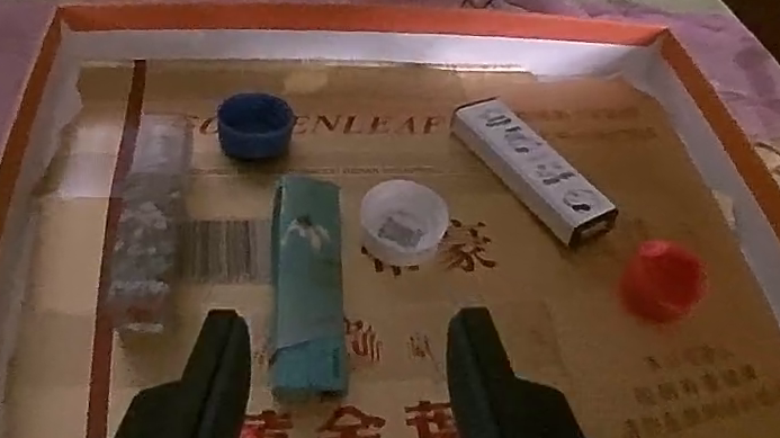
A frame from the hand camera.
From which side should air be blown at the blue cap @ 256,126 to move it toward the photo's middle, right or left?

left

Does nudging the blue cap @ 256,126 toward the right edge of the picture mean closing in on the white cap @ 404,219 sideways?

yes

